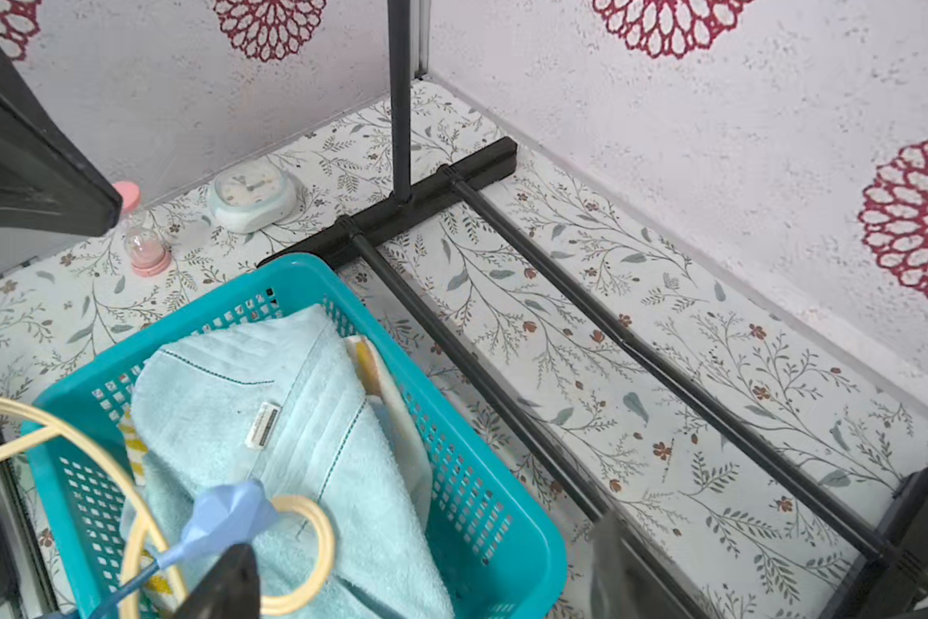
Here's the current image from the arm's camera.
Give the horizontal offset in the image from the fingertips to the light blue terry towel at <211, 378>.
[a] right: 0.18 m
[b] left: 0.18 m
[b]

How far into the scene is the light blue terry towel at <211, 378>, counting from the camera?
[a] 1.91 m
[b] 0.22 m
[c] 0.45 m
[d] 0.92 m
[c]

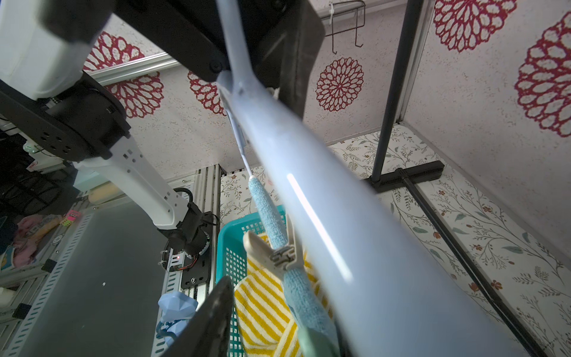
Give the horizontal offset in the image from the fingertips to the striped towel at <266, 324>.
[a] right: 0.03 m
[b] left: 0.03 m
[b]

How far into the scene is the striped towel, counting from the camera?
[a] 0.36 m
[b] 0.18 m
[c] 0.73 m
[a]

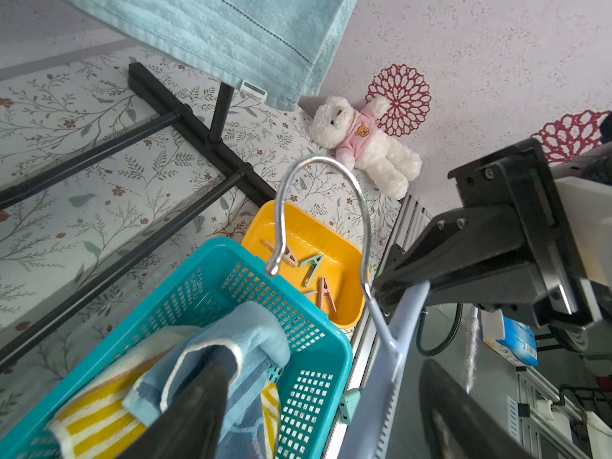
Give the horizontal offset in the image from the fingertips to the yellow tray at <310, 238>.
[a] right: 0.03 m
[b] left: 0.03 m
[b]

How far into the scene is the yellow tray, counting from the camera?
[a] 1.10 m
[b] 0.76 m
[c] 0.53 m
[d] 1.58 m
[c]

